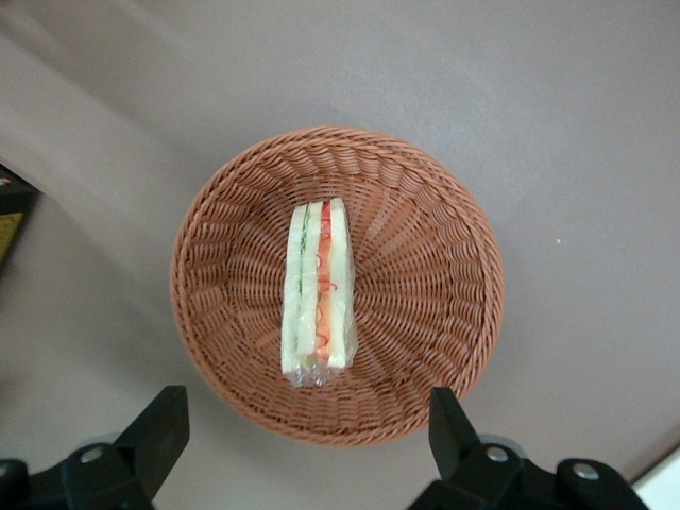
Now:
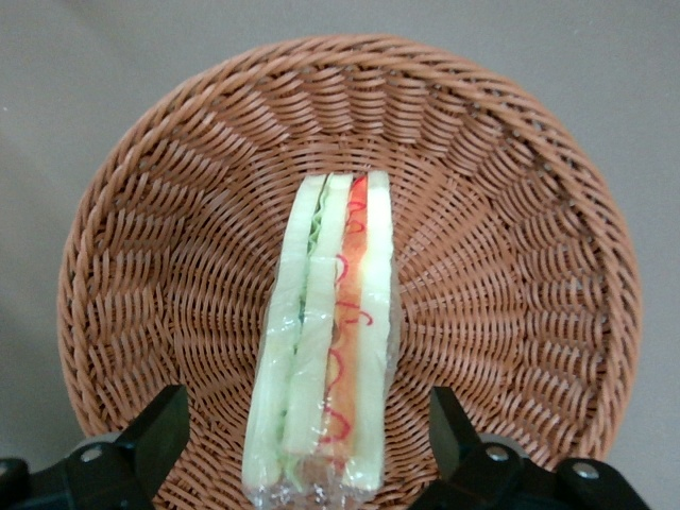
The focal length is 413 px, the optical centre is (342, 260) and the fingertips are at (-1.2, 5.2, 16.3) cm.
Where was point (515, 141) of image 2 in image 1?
[410, 171]
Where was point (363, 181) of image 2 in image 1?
[328, 205]
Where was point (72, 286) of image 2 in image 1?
[178, 292]
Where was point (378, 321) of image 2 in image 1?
[340, 287]
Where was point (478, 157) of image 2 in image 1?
[396, 178]
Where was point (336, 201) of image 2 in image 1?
[313, 221]
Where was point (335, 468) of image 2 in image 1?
[323, 359]
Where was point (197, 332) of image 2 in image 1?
[250, 308]
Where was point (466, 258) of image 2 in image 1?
[402, 238]
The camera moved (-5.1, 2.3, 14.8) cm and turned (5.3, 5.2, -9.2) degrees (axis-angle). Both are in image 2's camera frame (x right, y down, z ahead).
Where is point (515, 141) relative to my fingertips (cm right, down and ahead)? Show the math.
Match in image 1: (410, 171)
Lens distortion: small
With the camera's turn undone = (410, 171) rotated by (-5.3, -5.2, 9.2) degrees = (381, 220)
Disparity in x = 381 - 515 = -134 px
Pixels from centre = 381 - 342 = 39 px
Depth = (focal length × move right - pixels from centre × move ahead) / disparity = (413 × (-5.1) - 39 × 14.8) / (-134) = (-2106.3 - 577.2) / (-134) = -2683.5 / (-134) = 20.0 cm
Right of the camera = (x - centre x) × depth / focal length = (515 - 342) × 20.0 / 413 = 8.4 cm
Down from the camera = (y - centre y) × depth / focal length = (141 - 260) × 20.0 / 413 = -5.8 cm
From the fingertips = (right, down, depth) - fingertips = (8.4, -5.8, 20.0) - (-1.2, 5.2, 16.3) = (9.6, -11.0, 3.7) cm
Is that point where the fingertips would close? no
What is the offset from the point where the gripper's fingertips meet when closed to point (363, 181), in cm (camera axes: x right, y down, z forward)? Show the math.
Match in image 1: (328, 205)
Lens distortion: small
With the camera's turn undone = (328, 205) rotated by (-5.3, -5.2, 9.2) degrees = (297, 239)
Disparity in x = 297 - 363 = -66 px
Pixels from centre = 297 - 342 = -45 px
Depth = (focal length × move right - pixels from centre × move ahead) / disparity = (413 × (-5.1) - (-45) × 14.8) / (-66) = (-2106.3 - (-666)) / (-66) = -1440.3 / (-66) = 21.8 cm
Right of the camera = (x - centre x) × depth / focal length = (363 - 342) × 21.8 / 413 = 1.1 cm
Down from the camera = (y - centre y) × depth / focal length = (181 - 260) × 21.8 / 413 = -4.2 cm
From the fingertips = (right, down, depth) - fingertips = (1.1, -4.2, 21.8) - (-1.2, 5.2, 16.3) = (2.3, -9.4, 5.5) cm
Is that point where the fingertips would close? no
